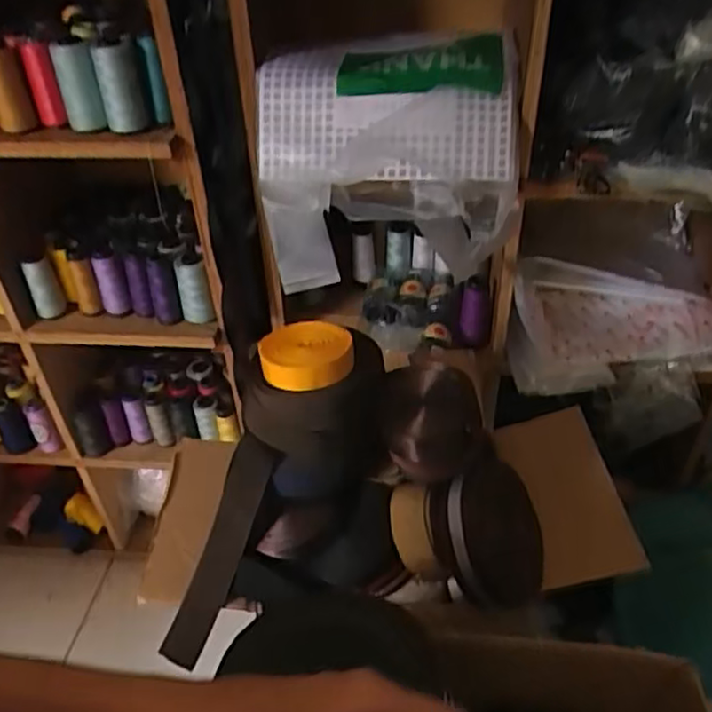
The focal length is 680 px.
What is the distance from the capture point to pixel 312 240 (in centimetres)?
83.8

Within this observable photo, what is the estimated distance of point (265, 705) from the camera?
0.263m

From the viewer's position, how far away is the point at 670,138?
82.0 cm

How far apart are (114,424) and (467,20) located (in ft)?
3.038

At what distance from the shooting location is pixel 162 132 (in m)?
0.874

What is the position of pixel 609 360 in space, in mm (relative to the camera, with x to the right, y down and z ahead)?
(377, 7, 1005)

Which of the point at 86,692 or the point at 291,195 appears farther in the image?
the point at 291,195

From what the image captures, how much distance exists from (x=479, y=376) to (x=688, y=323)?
312 mm

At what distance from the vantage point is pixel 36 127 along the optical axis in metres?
0.868

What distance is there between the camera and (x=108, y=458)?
1290mm

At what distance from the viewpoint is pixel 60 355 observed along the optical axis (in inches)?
45.30

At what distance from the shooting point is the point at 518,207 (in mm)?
820

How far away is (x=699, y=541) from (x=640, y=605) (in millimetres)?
135

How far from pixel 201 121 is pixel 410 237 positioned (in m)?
0.375

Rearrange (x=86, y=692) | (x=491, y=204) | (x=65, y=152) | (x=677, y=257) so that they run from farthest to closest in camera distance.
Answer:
(x=677, y=257) > (x=65, y=152) > (x=491, y=204) > (x=86, y=692)

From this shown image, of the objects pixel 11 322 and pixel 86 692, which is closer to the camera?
pixel 86 692

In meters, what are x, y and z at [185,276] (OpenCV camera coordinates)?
(-0.261, -0.121, 1.032)

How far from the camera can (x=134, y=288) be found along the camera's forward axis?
1.084 m

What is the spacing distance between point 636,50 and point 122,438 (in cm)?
104.7

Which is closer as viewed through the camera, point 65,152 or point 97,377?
point 65,152

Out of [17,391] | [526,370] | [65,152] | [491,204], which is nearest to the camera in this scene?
[491,204]

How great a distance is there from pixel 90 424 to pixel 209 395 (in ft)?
0.744

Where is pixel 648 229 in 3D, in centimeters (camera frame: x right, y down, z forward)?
(49.5, -21.4, 114.3)
